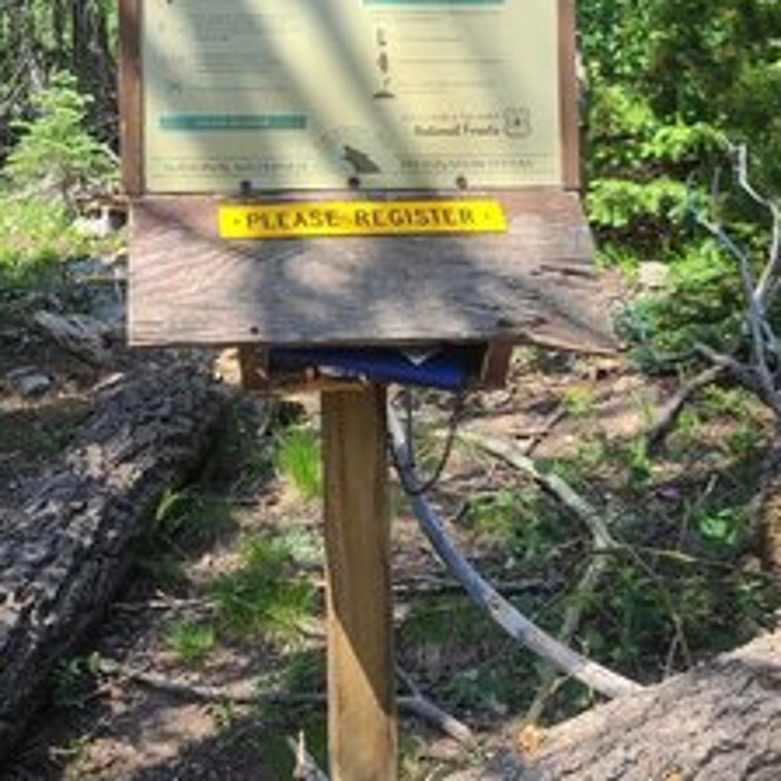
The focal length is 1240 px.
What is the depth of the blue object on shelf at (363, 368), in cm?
204.3
